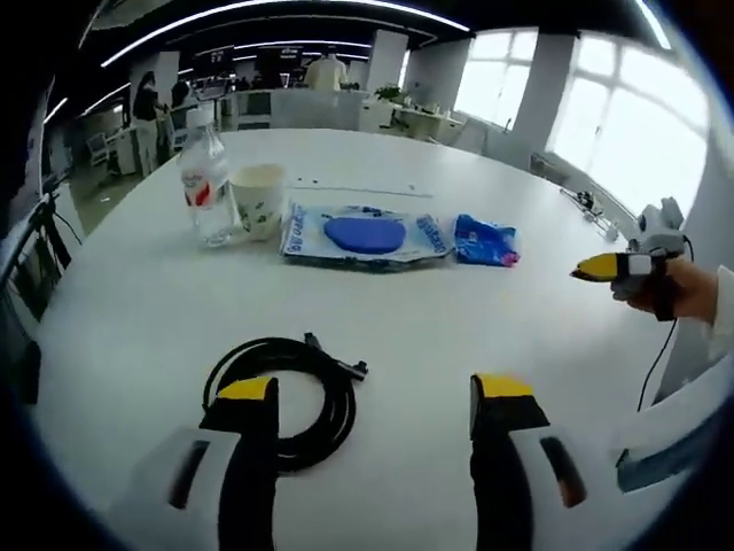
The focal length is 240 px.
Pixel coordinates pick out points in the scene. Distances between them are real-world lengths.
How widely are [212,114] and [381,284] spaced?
276 millimetres

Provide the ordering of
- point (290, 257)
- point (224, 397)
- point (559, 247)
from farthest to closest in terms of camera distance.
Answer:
point (559, 247)
point (290, 257)
point (224, 397)

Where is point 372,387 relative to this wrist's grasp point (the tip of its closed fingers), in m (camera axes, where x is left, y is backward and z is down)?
(-0.001, -0.057, 0.042)

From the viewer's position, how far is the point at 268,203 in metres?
0.25

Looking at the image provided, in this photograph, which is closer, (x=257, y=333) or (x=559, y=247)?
(x=257, y=333)

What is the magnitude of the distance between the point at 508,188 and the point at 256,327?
0.80m

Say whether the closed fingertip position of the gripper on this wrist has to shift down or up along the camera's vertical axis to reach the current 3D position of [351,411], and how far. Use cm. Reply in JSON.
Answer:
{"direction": "down", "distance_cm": 4.4}

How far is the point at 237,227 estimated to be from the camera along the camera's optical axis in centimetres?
30.0

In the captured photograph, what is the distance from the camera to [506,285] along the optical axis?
30.6cm

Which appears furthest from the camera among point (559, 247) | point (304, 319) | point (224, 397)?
point (559, 247)

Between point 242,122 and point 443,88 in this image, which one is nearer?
point 242,122

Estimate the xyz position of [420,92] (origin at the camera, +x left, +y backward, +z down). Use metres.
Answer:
(-1.066, -4.417, -4.188)

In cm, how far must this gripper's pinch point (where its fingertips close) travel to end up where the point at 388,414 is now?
7.4

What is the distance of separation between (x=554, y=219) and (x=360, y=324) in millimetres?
708

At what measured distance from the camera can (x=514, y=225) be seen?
0.46 meters

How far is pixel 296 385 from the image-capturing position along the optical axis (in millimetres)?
170

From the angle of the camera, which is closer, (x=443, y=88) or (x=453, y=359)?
(x=453, y=359)

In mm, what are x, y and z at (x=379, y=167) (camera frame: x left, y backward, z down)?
(-11, -554, -258)

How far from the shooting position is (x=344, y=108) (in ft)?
3.19

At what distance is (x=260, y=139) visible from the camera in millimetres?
662

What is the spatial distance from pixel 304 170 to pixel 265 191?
0.28 m

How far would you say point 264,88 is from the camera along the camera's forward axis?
178.4 cm

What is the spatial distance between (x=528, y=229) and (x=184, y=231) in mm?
670

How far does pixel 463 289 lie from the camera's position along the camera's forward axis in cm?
28.4

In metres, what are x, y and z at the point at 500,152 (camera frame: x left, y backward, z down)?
(-0.775, -1.208, -0.741)

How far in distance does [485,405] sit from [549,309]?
29.7cm

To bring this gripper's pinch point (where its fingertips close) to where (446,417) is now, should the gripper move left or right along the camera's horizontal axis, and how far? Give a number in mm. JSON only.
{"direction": "right", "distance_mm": 62}
